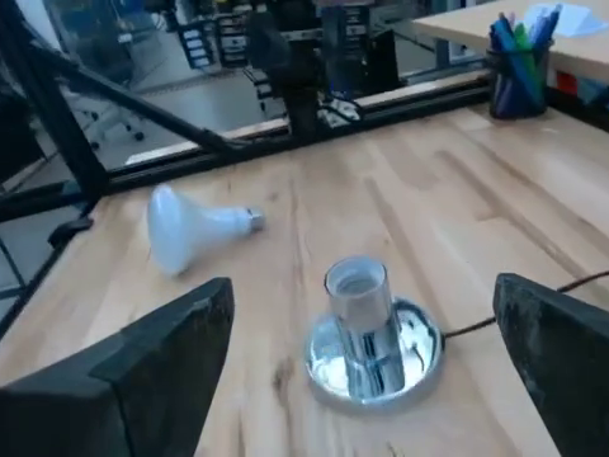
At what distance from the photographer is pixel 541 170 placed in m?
0.450

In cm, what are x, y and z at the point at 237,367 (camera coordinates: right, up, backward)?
(-5.1, -10.8, -32.5)

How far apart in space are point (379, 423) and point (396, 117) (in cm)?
52.3

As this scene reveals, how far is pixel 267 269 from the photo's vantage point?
0.423 m

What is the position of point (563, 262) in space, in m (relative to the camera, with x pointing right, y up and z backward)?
(0.217, -0.028, -0.328)

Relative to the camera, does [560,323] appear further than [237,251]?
No

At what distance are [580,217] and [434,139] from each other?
0.263 metres

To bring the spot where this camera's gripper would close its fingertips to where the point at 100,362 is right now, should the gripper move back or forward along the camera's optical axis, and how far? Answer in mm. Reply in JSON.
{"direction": "back", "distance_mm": 42}

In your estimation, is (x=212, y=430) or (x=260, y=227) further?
(x=260, y=227)

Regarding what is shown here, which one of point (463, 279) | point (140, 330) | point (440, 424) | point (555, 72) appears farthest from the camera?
point (555, 72)

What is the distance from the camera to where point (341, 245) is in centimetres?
42.5

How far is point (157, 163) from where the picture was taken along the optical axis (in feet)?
2.357

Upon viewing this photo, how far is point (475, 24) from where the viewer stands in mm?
840

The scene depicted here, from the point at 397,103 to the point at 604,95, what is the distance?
11.95 inches

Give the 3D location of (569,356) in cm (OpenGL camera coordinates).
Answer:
(5.3, -2.5, -7.8)

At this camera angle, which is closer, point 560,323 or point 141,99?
point 560,323

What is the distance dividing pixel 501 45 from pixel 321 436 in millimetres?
544

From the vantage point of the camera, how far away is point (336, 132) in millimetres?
677

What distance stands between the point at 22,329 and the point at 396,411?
38.5cm

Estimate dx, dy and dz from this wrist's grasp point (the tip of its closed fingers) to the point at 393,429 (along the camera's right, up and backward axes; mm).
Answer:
(37, -106, -143)

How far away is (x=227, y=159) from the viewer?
0.687 meters

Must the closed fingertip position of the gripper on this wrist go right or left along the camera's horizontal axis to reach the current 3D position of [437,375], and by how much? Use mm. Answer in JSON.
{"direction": "right", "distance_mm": 70}

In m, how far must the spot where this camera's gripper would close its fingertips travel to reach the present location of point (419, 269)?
0.272

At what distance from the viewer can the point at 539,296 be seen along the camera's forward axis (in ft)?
0.284

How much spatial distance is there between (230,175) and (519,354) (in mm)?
589

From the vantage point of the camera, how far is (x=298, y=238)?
0.456 meters

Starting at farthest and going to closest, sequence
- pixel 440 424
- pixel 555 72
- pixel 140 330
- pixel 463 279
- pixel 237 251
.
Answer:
pixel 555 72
pixel 237 251
pixel 463 279
pixel 440 424
pixel 140 330
